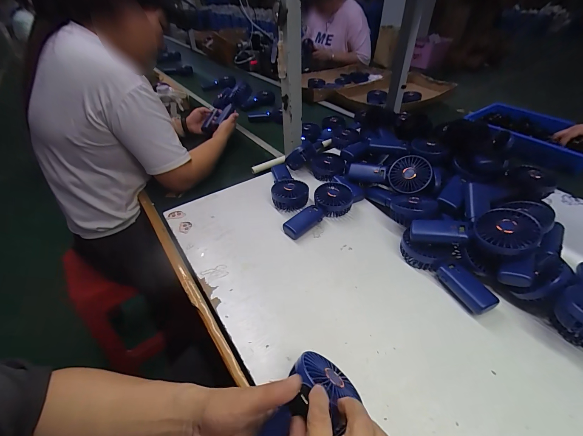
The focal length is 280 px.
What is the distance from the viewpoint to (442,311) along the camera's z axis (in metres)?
0.460

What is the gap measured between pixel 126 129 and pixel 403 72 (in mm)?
854

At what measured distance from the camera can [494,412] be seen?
355mm

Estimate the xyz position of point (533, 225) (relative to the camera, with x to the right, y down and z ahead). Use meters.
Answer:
(0.377, 0.012, 0.435)

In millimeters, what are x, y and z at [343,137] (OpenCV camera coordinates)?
(165, -255, 885)

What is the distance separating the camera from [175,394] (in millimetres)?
303

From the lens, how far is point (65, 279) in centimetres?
94.6

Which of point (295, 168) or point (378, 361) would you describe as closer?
point (378, 361)

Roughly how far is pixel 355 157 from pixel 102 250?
846mm

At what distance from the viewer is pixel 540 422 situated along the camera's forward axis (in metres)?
0.346

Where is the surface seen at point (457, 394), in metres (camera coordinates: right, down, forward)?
(0.220, 0.234, 0.370)

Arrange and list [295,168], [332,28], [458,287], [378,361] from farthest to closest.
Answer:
[332,28], [295,168], [458,287], [378,361]

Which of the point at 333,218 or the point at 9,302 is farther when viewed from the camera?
the point at 9,302

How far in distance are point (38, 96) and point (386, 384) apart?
0.892m

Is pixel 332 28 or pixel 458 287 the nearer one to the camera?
pixel 458 287

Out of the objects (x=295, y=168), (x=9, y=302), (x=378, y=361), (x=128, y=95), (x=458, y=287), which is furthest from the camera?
(x=9, y=302)

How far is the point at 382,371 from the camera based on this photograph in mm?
390

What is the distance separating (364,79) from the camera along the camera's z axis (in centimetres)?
157.9

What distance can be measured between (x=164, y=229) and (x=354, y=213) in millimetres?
456

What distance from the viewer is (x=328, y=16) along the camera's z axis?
7.136 feet

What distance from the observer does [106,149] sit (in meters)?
0.668

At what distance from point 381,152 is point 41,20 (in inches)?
34.95

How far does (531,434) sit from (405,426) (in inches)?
5.86
